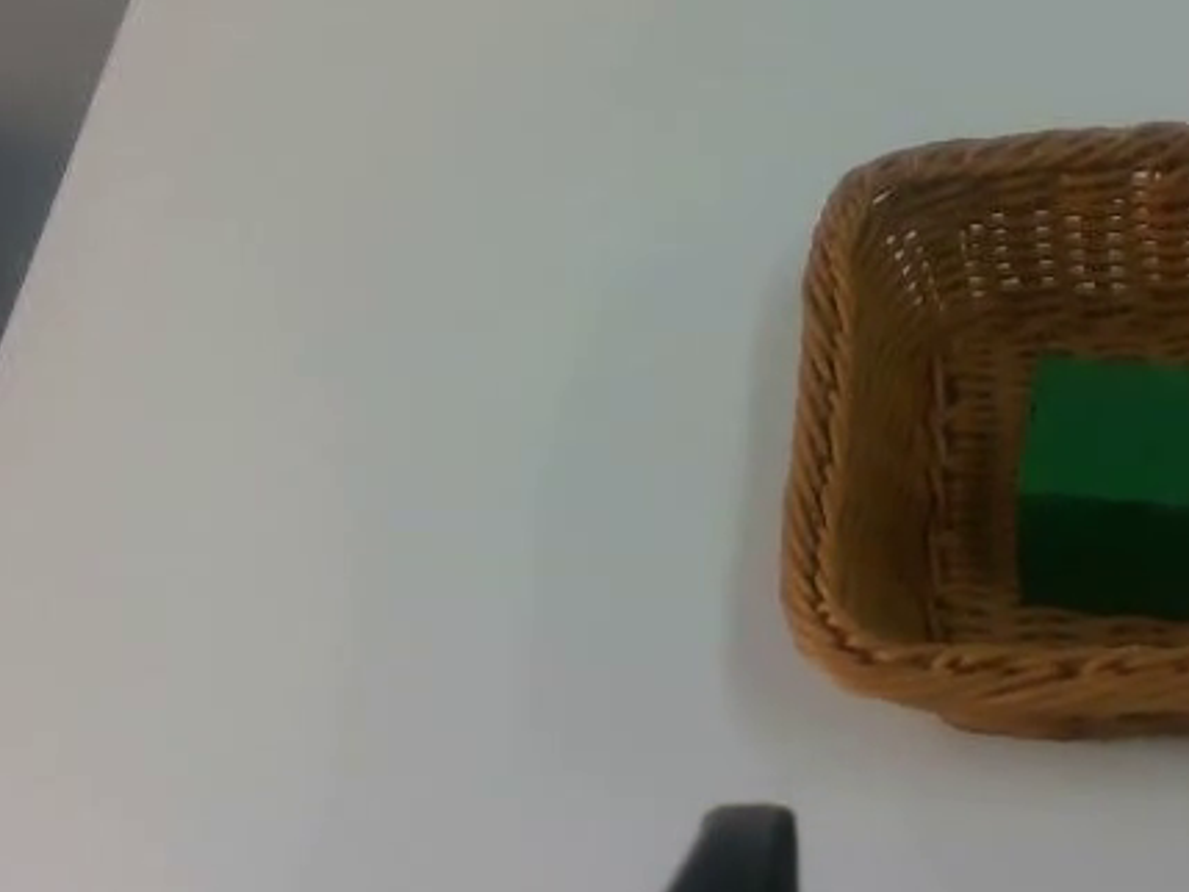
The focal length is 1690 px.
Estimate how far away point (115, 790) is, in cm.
46.7
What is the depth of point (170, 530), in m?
0.526
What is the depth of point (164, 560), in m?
0.518
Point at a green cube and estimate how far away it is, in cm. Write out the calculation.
Location: (1118, 477)
Endpoints: (1112, 613), (1123, 361)
Apparent size = sqrt((1123 - 1112)**2 + (613 - 361)**2) = 252 px
True size ~ 6.7 cm
Depth = focal length * true size / apparent size = 1690 * 6.7 / 252 = 44.9 cm
